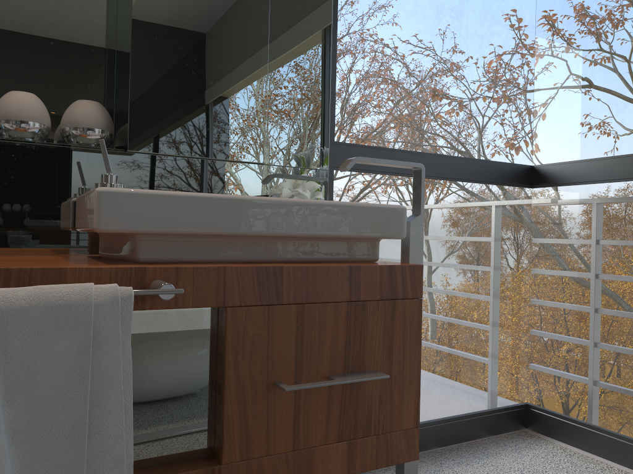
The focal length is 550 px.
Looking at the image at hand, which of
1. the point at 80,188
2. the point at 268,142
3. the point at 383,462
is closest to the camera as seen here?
the point at 383,462

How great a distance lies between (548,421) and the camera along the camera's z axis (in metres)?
2.16

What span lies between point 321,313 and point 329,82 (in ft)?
2.81

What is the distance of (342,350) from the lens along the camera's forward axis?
1238mm

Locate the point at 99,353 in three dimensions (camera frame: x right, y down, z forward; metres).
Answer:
(-0.36, 0.20, 0.90)

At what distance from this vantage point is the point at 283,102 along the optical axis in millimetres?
1676

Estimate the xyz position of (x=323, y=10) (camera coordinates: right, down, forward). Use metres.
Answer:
(0.02, -0.70, 1.74)

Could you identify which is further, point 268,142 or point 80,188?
point 268,142

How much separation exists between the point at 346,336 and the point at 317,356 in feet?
0.28

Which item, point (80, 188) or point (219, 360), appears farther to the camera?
point (80, 188)

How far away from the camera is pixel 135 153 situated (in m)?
1.46

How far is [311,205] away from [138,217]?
0.39m

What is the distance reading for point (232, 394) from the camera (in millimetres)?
1110

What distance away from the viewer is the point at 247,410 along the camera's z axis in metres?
1.13

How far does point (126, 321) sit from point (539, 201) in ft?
22.4

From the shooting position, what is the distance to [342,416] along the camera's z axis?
124 centimetres

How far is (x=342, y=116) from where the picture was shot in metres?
22.2

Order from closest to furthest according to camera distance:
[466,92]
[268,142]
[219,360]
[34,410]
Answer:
[34,410], [219,360], [268,142], [466,92]

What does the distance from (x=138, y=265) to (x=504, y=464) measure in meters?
1.49

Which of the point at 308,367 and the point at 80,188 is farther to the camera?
the point at 80,188

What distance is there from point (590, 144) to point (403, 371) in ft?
12.4

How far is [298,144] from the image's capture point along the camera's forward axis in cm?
170

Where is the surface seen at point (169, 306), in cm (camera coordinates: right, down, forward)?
(-28, 14, 105)
